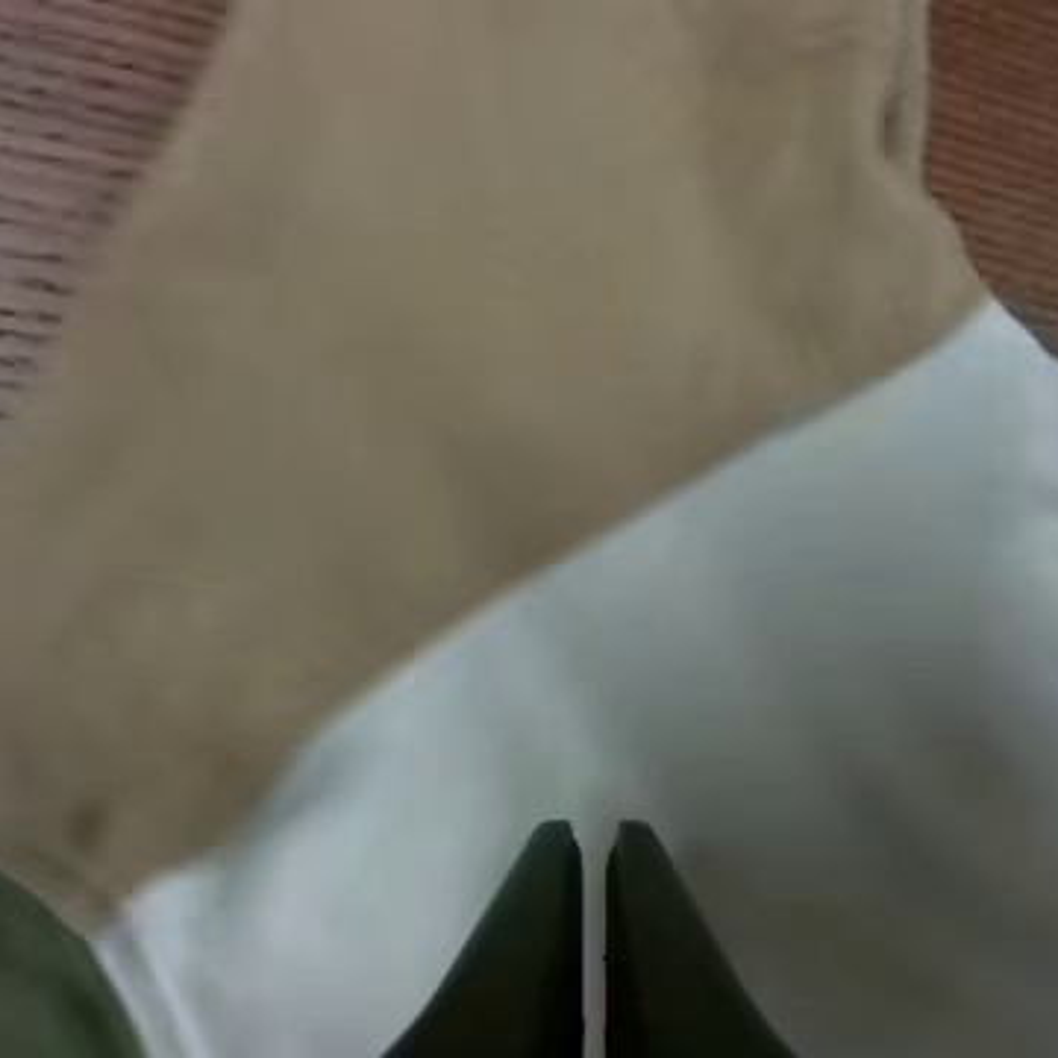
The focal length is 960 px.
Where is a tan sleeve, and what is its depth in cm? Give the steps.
Location: (533, 236)
Endpoints: (200, 91), (534, 571)
Span in pixels = sqrt((534 - 200)^2 + (571 - 91)^2) = 585 px
True span: about 6.9 cm
Distance = focal length * true span / span in pixels = 960 * 6.9 / 585 = 11.3 cm
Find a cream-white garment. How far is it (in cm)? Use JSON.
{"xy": [1044, 677], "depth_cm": 14.5}
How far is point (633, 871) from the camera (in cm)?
8.0
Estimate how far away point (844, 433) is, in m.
0.134
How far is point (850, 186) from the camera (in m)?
0.131
